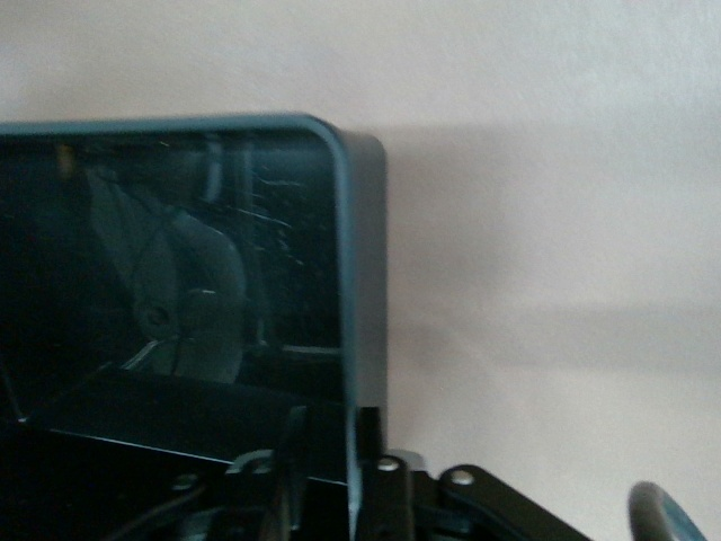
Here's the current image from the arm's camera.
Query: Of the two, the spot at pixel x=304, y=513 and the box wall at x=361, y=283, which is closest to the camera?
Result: the box wall at x=361, y=283
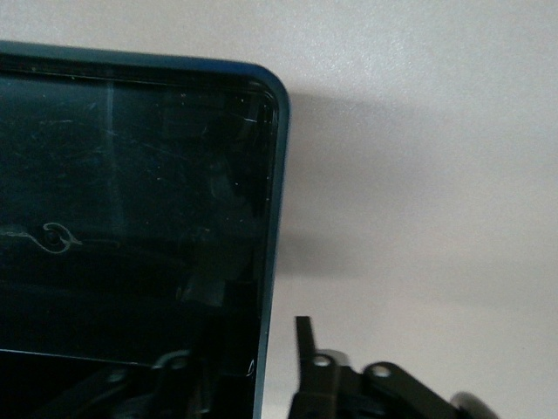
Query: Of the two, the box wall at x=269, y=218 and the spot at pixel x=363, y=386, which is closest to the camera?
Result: the spot at pixel x=363, y=386
